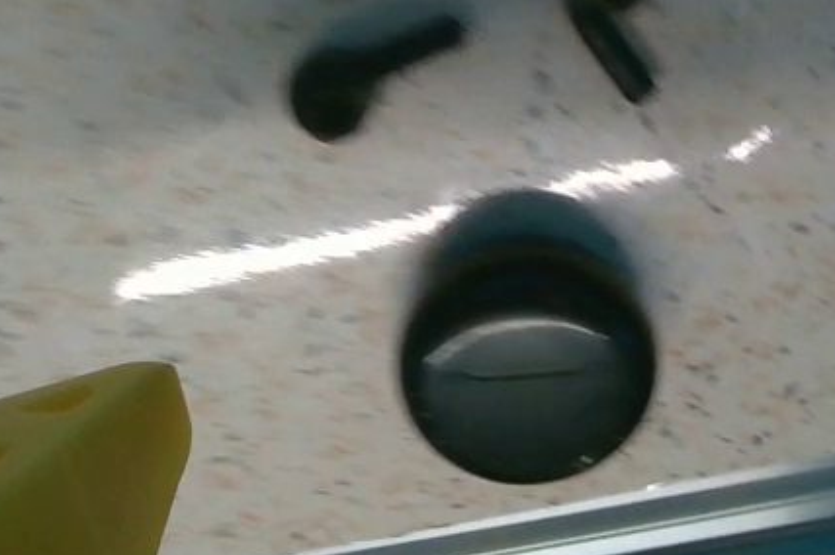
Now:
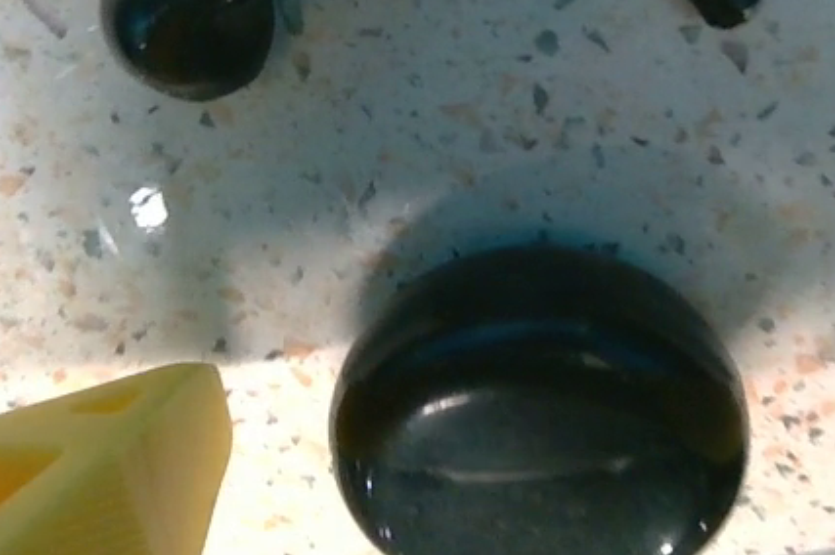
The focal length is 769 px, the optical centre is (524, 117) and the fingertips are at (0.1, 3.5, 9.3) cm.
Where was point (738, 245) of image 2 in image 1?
[650, 241]
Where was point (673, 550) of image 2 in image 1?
[615, 438]
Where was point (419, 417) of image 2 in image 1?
[455, 339]
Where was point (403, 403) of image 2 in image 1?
[446, 332]
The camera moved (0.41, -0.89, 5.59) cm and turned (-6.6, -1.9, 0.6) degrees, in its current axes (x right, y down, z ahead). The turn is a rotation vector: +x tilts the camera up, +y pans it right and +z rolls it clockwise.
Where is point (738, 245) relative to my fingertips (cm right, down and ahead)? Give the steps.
In image 1: (650, 241)
Lens distortion: small
With the camera's turn undone = (650, 241) rotated by (6.6, 1.9, -0.6) degrees = (676, 150)
Parallax in y = 150 - 245 = -95 px
Pixels from centre = 150 - 117 = 33 px
Depth = (focal length × move down - pixels from centre × move ahead) / parallax = (769 × (-0.89) - 33 × 5.59) / (-95) = (-684.41 - 184.47) / (-95) = -868.88 / (-95) = 9.1 cm
Right of the camera = (x - centre x) × depth / focal length = (738 - 524) × 9.1 / 769 = 2.5 cm
Down from the camera = (y - centre y) × depth / focal length = (245 - 117) × 9.1 / 769 = 1.5 cm
Offset = (right, down, depth) - fingertips = (2.5, 1.5, 9.1) - (0.1, 3.5, 9.3) = (2.4, -2.0, -0.2) cm
Would closing now pinch that exact spot? maybe
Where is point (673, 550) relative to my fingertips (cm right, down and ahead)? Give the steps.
In image 1: (615, 438)
Lens distortion: small
With the camera's turn undone = (615, 438) rotated by (6.6, 1.9, -0.6) degrees = (640, 338)
Parallax in y = 338 - 550 = -212 px
Pixels from centre = 338 - 117 = 221 px
Depth = (focal length × move down - pixels from centre × move ahead) / parallax = (769 × (-0.89) - 221 × 5.59) / (-212) = (-684.41 - 1235.39) / (-212) = -1919.8 / (-212) = 9.1 cm
Right of the camera = (x - centre x) × depth / focal length = (673 - 524) × 9.1 / 769 = 1.8 cm
Down from the camera = (y - centre y) × depth / focal length = (550 - 117) × 9.1 / 769 = 5.1 cm
Offset = (right, down, depth) - fingertips = (1.8, 5.1, 9.1) - (0.1, 3.5, 9.3) = (1.7, 1.6, -0.2) cm
Would closing now pinch that exact spot? maybe
